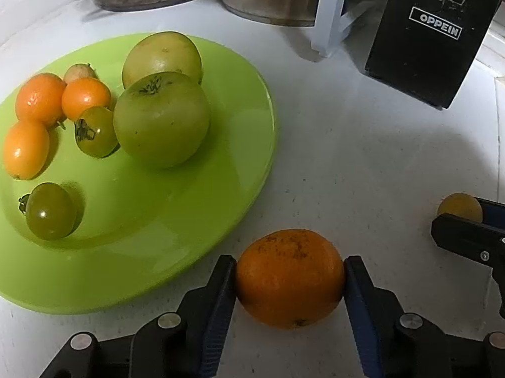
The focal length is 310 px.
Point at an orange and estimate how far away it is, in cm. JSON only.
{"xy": [291, 278], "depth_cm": 9.7}
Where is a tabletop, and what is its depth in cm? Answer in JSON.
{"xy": [393, 171], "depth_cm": 18.6}
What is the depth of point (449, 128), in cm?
22.3
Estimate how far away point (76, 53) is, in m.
0.194
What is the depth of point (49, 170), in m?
0.146
